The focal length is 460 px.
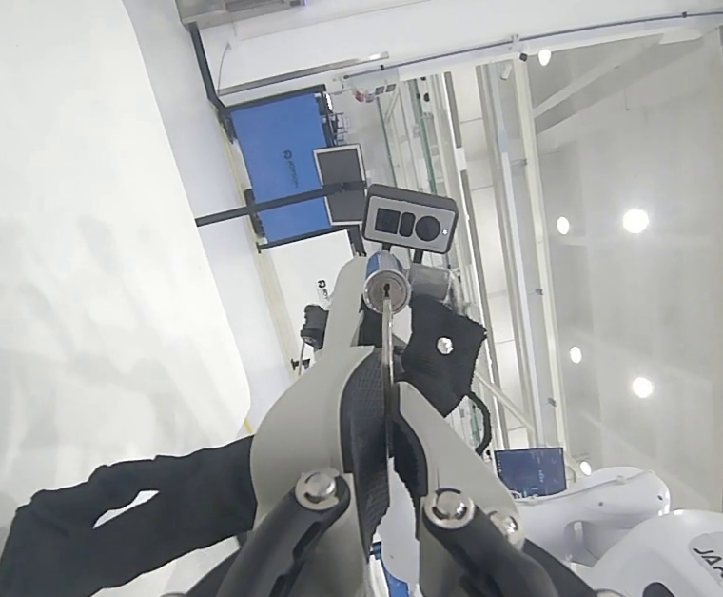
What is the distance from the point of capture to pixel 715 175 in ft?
13.127

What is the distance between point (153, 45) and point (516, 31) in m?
2.790

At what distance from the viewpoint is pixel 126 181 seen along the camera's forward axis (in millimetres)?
517

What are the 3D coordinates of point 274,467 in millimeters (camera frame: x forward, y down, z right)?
(103, 39, -21)

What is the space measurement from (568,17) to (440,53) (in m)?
1.055

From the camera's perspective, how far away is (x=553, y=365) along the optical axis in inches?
215.56

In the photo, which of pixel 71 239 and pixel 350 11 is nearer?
pixel 71 239

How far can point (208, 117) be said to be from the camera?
4.367m

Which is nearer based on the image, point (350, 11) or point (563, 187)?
point (350, 11)

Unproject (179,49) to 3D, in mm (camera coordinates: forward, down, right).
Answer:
(3930, -1953, -1436)

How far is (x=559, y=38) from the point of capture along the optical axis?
4.062 meters

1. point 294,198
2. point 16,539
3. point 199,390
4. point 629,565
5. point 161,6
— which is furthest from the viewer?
point 161,6

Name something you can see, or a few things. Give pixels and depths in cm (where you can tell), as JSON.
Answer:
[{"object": "metal cylinder", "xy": [388, 291], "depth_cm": 17.0}, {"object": "key", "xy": [388, 343]}]

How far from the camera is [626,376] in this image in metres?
4.857

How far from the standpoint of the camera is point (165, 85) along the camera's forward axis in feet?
11.101

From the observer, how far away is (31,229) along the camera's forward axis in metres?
0.329

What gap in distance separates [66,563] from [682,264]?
5114 millimetres

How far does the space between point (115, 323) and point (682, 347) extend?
201.92 inches
